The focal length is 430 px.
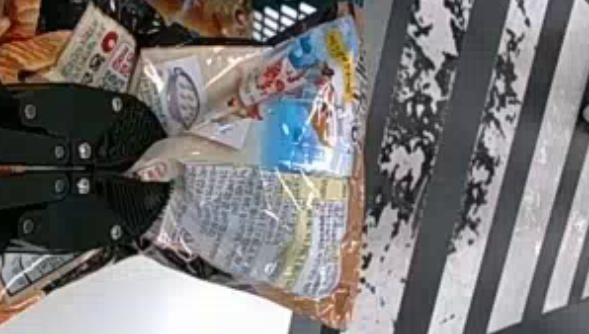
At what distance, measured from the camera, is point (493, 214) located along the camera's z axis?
98.72 inches

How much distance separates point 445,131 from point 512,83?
0.633m

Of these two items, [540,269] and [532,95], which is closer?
[532,95]

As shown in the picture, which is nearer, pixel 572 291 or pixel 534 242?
pixel 534 242

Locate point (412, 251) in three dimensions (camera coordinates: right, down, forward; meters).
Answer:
(0.570, 0.413, 2.067)

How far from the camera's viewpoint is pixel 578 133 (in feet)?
10.046

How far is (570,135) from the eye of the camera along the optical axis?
2.989 metres

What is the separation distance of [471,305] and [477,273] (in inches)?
8.27

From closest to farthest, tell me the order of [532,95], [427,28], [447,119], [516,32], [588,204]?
[427,28] < [447,119] < [516,32] < [532,95] < [588,204]

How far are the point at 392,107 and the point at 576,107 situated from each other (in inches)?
78.01

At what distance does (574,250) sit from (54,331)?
413.7cm

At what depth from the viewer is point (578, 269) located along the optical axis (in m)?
3.758

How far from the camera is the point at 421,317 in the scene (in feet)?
7.424

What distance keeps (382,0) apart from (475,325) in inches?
84.23

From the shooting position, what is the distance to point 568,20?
2.583 metres

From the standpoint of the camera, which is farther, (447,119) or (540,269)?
(540,269)

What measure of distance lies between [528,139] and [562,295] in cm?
187.8

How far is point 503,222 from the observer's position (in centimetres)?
261.5

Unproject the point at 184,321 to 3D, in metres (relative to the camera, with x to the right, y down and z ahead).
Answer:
(-0.121, 0.171, 0.476)

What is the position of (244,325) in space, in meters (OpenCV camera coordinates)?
(-0.062, 0.195, 0.529)

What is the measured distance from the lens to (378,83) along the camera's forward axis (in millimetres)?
1674

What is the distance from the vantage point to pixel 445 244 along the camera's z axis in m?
2.251

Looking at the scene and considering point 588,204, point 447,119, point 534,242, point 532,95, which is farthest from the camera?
point 588,204
